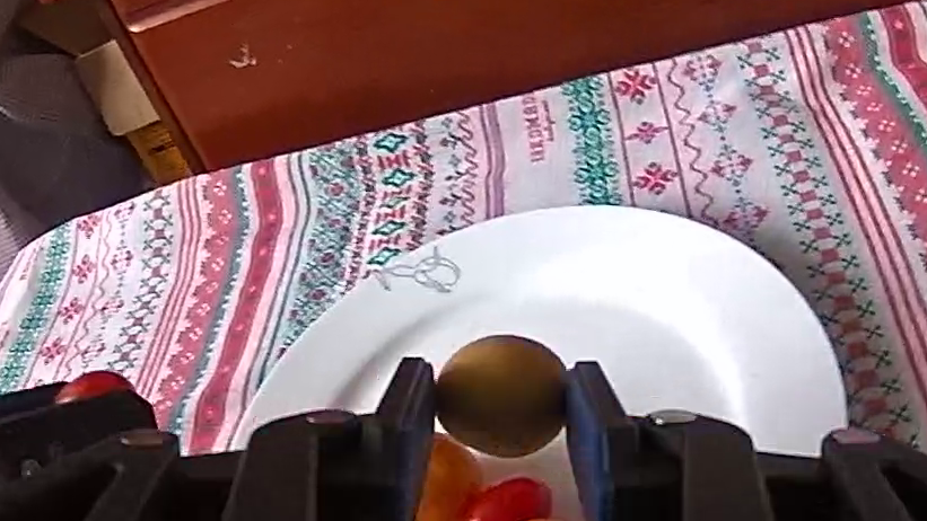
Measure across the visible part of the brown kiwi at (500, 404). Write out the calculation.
Actual size ≈ 2.2 cm
Opposite edges: (500, 335), (500, 457)
Size in pixels = 457 - 335 = 122 px
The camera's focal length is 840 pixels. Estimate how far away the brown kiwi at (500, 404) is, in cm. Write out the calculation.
Distance from the camera = focal length * actual size / size in pixels = 840 * 2.2 / 122 = 15.1 cm
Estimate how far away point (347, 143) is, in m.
0.412
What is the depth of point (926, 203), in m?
0.285
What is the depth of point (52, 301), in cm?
43.0
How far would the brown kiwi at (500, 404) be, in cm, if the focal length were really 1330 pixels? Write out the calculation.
Distance from the camera = focal length * actual size / size in pixels = 1330 * 2.2 / 122 = 24.0 cm
